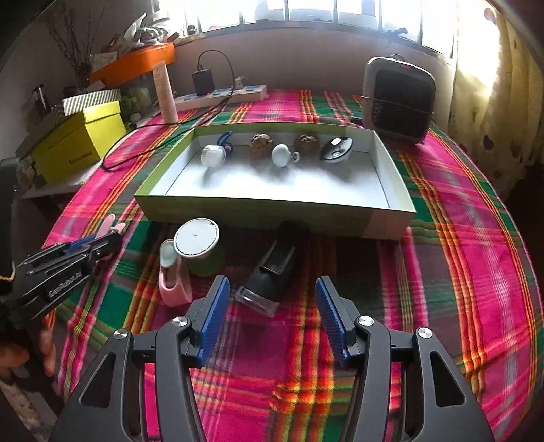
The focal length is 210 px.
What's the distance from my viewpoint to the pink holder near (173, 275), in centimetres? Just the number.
13.1
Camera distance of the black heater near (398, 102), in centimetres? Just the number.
22.3
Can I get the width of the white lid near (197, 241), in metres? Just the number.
0.034
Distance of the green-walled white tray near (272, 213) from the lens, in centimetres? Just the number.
15.2
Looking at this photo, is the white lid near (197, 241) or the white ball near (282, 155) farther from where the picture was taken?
white ball
